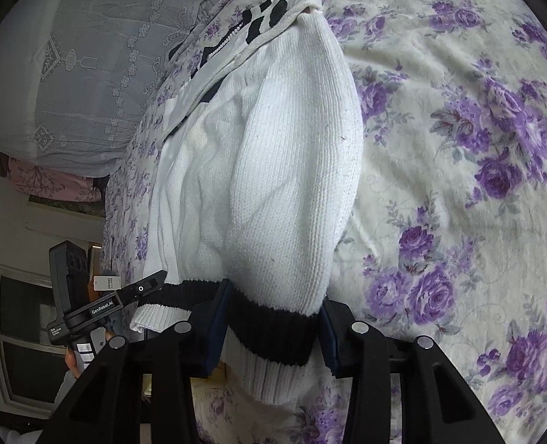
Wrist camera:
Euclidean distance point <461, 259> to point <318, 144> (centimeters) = 9
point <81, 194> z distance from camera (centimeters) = 122
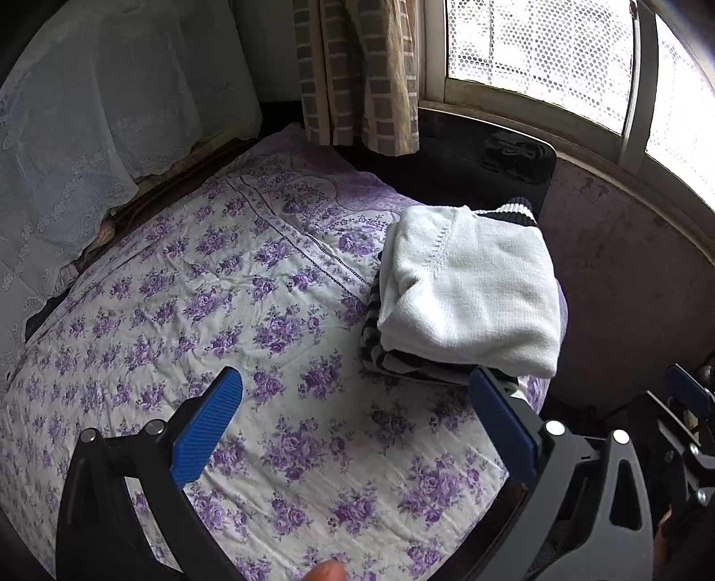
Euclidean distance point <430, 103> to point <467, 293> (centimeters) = 58
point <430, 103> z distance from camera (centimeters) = 55
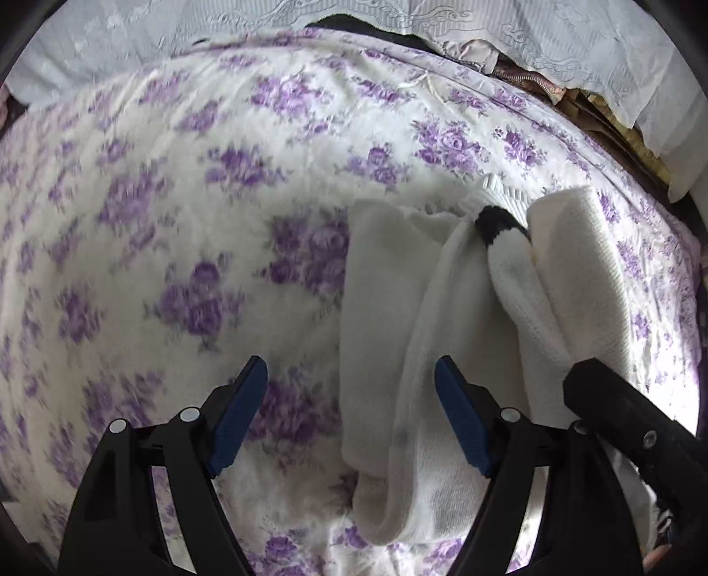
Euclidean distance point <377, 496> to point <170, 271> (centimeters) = 16
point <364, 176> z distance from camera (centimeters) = 19
